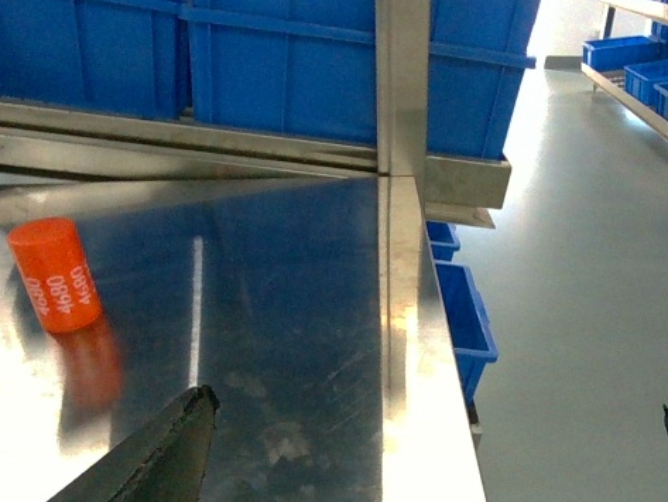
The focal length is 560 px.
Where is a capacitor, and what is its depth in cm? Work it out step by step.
Location: (55, 276)
Opposite edges: (36, 220), (77, 330)
Size in pixels = sqrt((77 - 36)^2 + (330 - 220)^2) = 117 px
True size: about 9.4 cm
Distance from the camera = focal length * true size / size in pixels = 560 * 9.4 / 117 = 45.0 cm
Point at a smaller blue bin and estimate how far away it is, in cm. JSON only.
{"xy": [463, 321], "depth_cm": 126.0}
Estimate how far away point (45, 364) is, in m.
0.428
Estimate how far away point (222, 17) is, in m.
0.718
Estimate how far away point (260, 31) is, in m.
0.738
